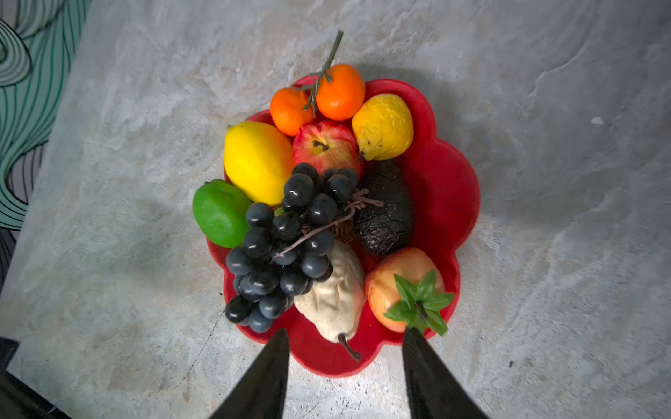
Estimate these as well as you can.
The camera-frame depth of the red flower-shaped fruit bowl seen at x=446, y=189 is 8 inches.
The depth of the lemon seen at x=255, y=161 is 8 inches.
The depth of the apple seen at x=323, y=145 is 8 inches.
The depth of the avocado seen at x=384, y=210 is 8 inches.
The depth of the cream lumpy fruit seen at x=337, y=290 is 7 inches.
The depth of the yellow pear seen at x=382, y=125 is 7 inches.
